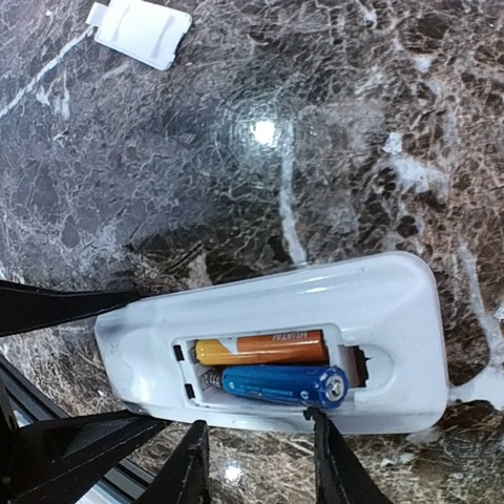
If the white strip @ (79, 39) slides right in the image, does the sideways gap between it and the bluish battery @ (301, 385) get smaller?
yes
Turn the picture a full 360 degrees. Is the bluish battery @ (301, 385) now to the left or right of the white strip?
right
